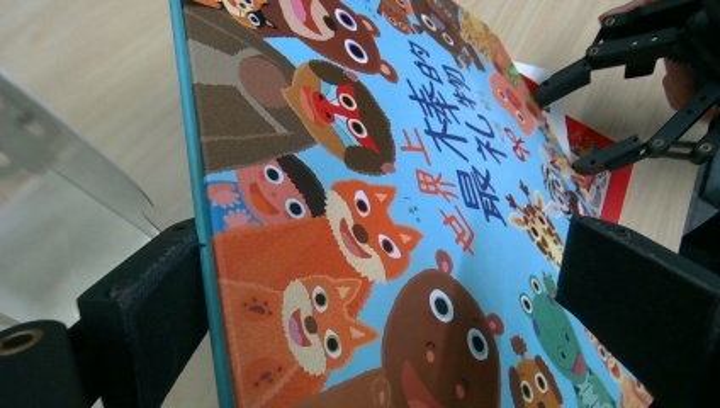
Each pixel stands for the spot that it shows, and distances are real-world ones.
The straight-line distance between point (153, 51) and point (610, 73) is 40.4cm.
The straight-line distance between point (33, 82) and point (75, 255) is 13.8cm.
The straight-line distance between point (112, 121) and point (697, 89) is 39.5cm.
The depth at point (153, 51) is 28.1cm.
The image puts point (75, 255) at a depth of 21.3cm.
